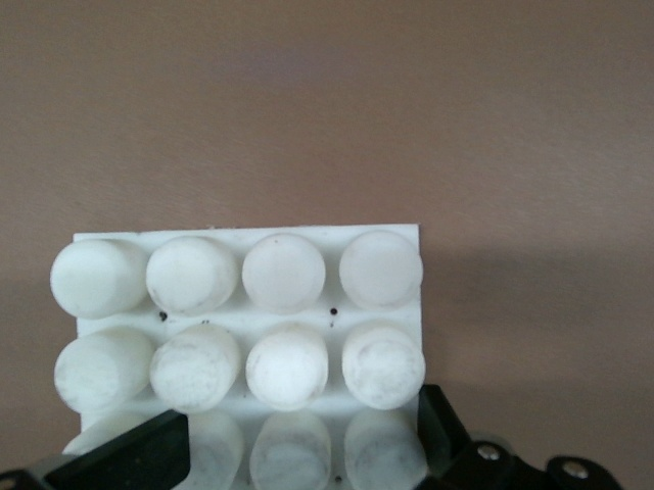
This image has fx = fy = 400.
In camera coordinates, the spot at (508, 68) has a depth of 14.9 cm.
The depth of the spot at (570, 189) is 14.9 cm.
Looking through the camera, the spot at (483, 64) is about 14.9 cm away.
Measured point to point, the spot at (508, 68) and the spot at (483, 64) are 0.9 cm apart.
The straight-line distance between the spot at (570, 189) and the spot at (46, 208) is 20.1 cm.
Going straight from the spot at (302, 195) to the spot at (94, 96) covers 8.9 cm.
